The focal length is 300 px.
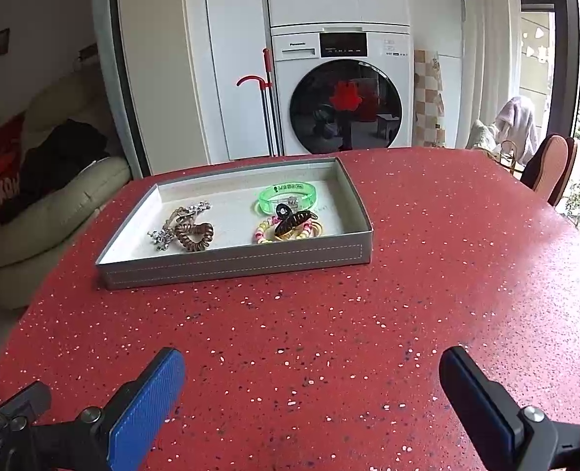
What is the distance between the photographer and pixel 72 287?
0.32m

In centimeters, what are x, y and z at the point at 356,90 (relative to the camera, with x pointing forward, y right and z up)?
(118.9, 27.7, 63.5)

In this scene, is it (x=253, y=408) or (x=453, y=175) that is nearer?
(x=253, y=408)

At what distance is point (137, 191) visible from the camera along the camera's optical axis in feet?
1.79

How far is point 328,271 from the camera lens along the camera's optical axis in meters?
0.28

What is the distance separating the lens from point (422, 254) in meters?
0.29

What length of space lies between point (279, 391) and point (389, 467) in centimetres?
8.9

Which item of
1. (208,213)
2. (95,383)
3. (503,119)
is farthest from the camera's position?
(503,119)

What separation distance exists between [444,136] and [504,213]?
3.920ft

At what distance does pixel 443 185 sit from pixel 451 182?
2.0cm

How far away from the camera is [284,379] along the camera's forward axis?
19.2 cm

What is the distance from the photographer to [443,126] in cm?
130.2

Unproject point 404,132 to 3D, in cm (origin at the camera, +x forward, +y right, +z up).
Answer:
(128.1, 52.3, 49.1)

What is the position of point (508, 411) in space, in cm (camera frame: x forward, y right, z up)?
(5.6, 5.9, -4.7)

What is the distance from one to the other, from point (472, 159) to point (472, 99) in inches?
30.90

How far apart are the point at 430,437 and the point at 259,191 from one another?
378 mm

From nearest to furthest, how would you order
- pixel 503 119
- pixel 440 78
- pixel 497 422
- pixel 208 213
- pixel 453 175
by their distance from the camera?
pixel 497 422, pixel 208 213, pixel 453 175, pixel 503 119, pixel 440 78

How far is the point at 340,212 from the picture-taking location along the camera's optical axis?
0.36 m

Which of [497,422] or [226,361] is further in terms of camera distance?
[226,361]

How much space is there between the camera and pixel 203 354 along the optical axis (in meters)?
0.22

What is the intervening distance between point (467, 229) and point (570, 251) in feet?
0.49

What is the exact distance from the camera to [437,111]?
1250 millimetres

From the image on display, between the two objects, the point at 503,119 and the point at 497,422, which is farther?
the point at 503,119
